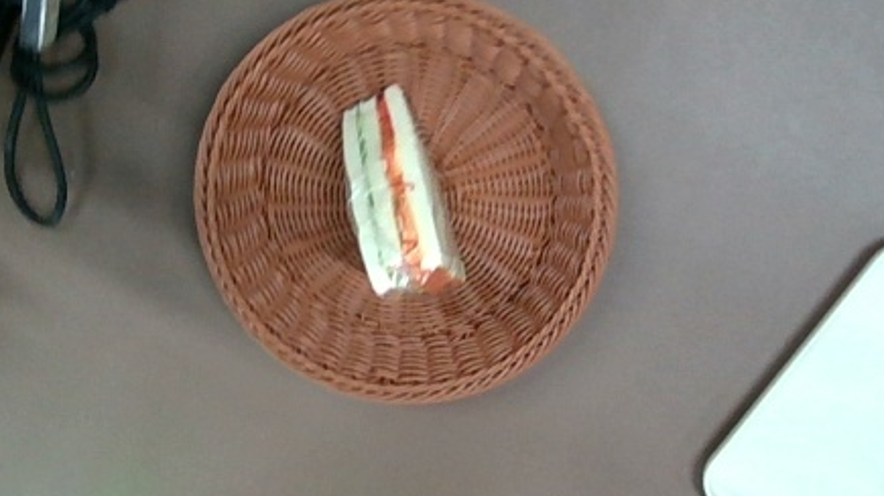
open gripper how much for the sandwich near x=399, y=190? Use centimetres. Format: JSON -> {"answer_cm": 6.0}
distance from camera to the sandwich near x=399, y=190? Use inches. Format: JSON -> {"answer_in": 20.0}
